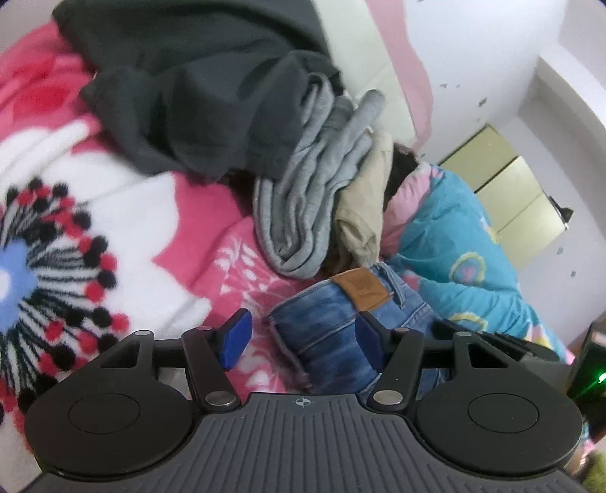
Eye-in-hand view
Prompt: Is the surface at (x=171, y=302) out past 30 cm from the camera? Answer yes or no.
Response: No

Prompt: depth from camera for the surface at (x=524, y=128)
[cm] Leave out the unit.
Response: 195

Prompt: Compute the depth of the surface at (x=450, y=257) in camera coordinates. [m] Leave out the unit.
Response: 0.63

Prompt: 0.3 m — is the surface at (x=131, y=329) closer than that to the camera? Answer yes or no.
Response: Yes

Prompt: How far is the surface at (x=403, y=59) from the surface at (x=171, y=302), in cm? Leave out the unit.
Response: 99

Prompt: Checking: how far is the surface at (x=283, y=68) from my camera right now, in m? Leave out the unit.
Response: 0.22

